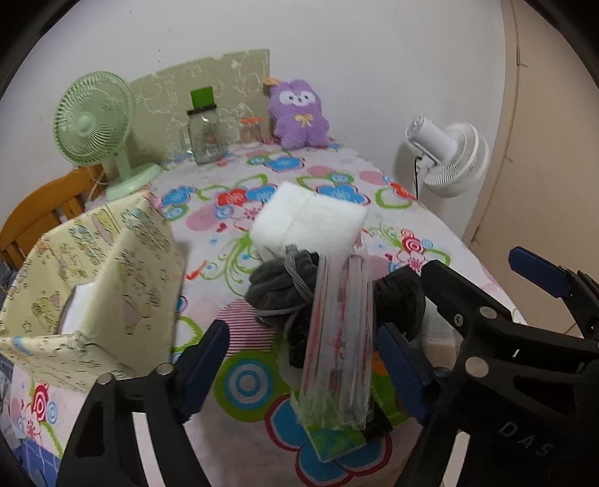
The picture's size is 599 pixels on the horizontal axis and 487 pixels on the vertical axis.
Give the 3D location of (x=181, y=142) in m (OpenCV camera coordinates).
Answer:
(-0.344, -0.342, 0.530)

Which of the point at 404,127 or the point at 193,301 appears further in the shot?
the point at 404,127

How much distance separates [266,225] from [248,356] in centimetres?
11.0

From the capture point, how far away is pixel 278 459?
0.107 meters

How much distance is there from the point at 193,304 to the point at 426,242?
0.875ft

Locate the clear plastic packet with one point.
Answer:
(340, 337)

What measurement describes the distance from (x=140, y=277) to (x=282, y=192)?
14.5cm

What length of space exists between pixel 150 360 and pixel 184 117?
63.0cm

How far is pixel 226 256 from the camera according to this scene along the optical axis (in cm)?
24.4

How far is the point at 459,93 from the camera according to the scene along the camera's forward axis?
1.887ft

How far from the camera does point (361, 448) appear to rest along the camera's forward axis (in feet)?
0.358

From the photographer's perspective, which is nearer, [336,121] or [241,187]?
[241,187]

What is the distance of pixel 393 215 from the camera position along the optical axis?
0.292 metres

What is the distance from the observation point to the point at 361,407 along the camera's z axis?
9.5 cm

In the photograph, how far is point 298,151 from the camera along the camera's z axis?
1.608 feet

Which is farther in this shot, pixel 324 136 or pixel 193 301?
pixel 324 136

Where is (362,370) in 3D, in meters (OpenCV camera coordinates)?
(0.031, 0.055, 0.104)

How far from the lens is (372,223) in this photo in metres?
0.279
